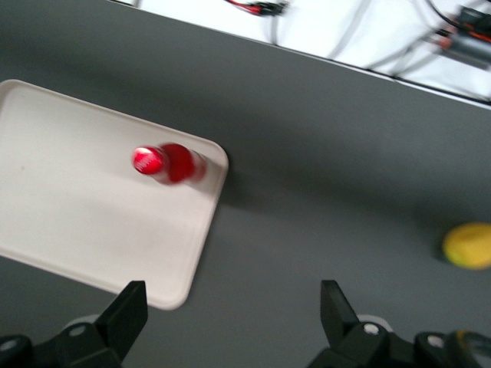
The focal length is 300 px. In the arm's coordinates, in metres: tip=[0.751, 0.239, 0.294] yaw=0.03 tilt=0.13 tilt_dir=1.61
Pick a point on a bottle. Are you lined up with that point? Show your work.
Bottle: at (169, 162)
Spot straight below the gripper: (244, 218)
Error right in the image ≈ -0.073 m
Error up in the image ≈ 0.077 m
Image right, in the arm's axes = (cos(yaw), sin(yaw)) = (cos(0.03), sin(0.03)) = (1.000, 0.030)
Image up, in the arm's axes = (-sin(yaw), cos(yaw)) = (-0.030, 1.000)
Move = error right × image right + error up × image up = -0.073 × (1.000, 0.030) + 0.077 × (-0.030, 1.000) = (-0.075, 0.075) m
New position = tip + move = (0.751, 0.239) + (-0.075, 0.075) = (0.676, 0.314) m
Length of the move = √((-0.075)² + 0.075²) = 0.106 m
Lined up (within 0.02 m)? 0.106 ≥ 0.02, so no
